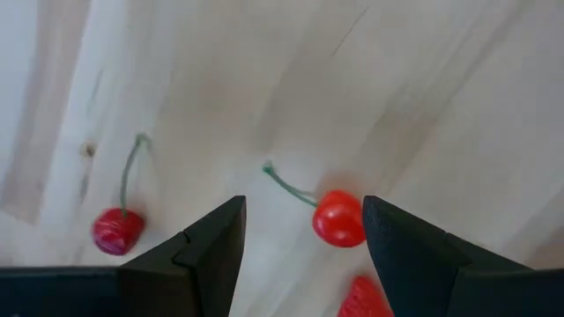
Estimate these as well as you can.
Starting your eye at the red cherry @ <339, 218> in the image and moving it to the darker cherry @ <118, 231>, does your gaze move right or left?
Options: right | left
left

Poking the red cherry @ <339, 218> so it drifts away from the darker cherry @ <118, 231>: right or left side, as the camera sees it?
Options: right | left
left

